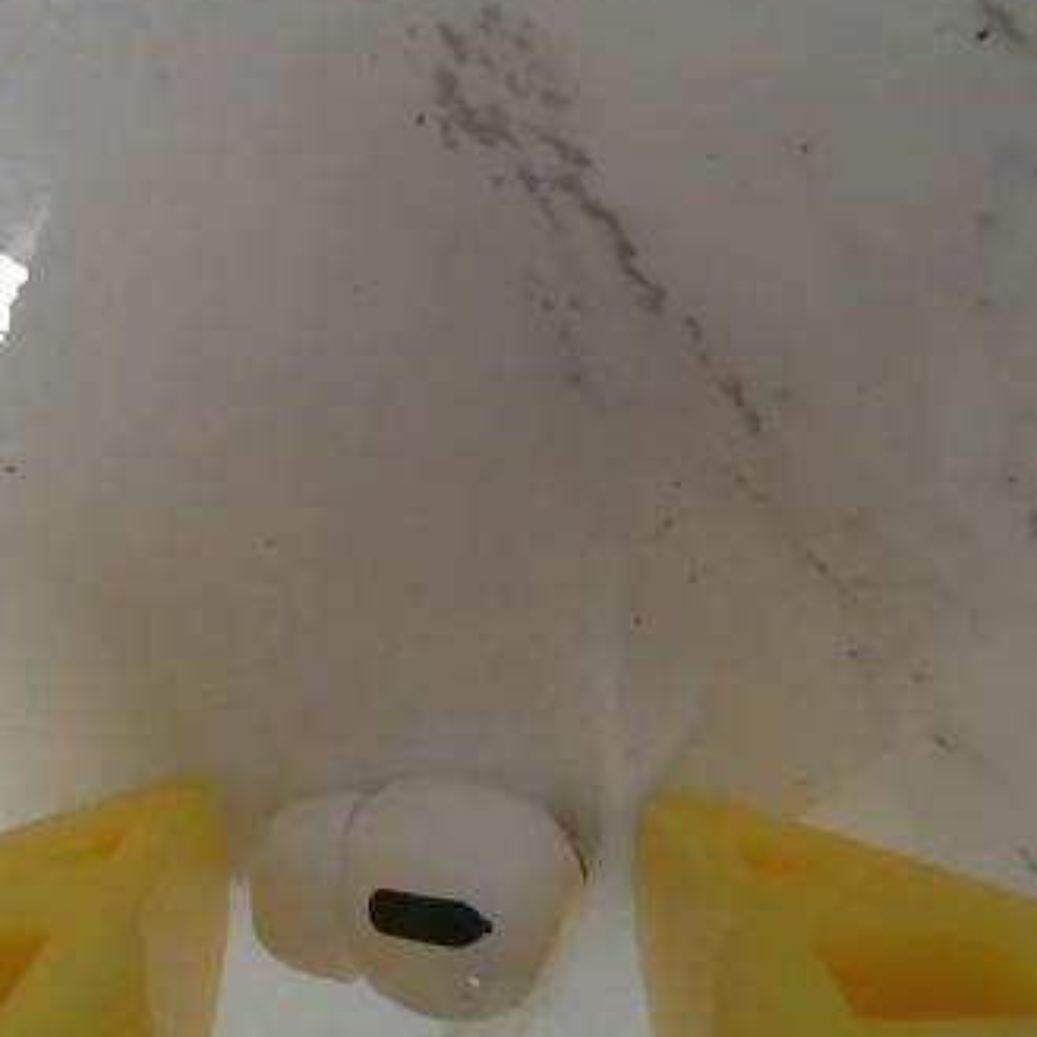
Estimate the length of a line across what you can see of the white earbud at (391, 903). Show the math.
Actual size ≈ 2.2 cm
Edge pixels: (253, 848), (545, 966)
Apparent size = √((545 − 253)² + (966 − 848)²) = 315 px
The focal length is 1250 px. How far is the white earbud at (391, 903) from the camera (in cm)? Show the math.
Depth = focal length × actual size / apparent size = 1250 × 2.2 / 315 = 8.7 cm
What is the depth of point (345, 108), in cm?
6.7
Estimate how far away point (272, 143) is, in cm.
6.8
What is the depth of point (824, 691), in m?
0.085
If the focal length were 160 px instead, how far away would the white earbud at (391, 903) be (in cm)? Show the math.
Depth = focal length × actual size / apparent size = 160 × 2.2 / 315 = 1.1 cm
